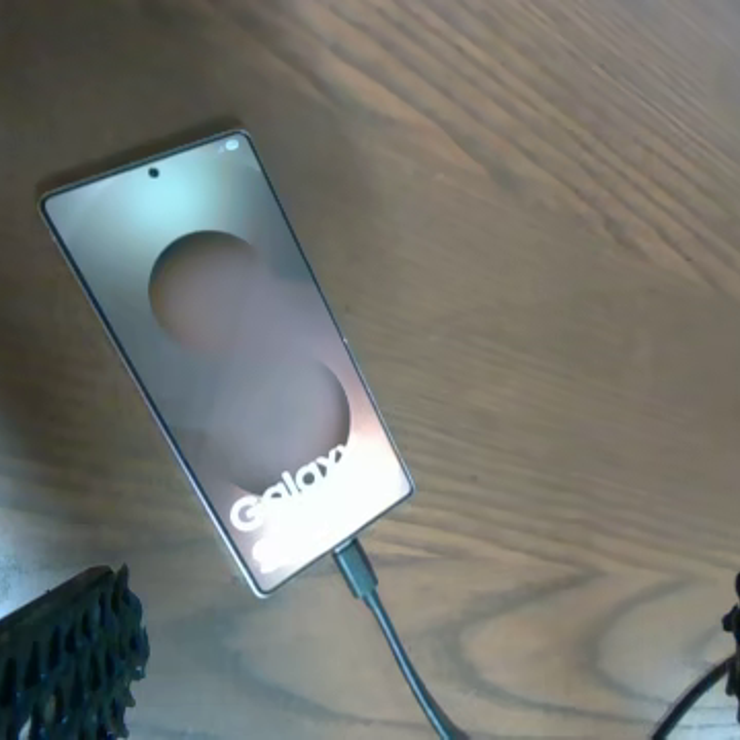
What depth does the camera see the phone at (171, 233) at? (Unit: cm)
23.7
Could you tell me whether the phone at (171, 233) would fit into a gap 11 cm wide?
yes
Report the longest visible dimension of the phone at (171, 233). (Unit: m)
0.162
